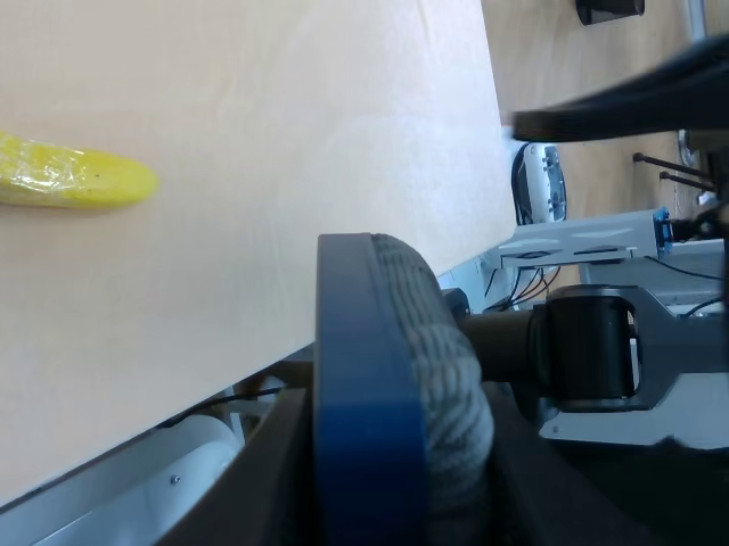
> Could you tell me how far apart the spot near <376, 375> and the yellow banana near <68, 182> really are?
32.3 centimeters.
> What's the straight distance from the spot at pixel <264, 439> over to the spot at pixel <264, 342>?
40.9 centimeters.
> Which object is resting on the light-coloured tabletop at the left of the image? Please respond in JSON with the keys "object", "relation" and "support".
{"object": "yellow banana-like item", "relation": "on", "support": "light-coloured tabletop"}
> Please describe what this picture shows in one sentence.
The picture shows a close view from a robot's wrist of a dark blue and grey object at the gripper, with a light wooden tabletop bearing a shiny yellow item on the left and black and white robotic equipment on the right.
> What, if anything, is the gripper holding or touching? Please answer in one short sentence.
The gripper appears to be holding an object with a smooth dark blue side and a grey, ribbed, fabric-like side.
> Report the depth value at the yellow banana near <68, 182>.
36.7 centimeters.
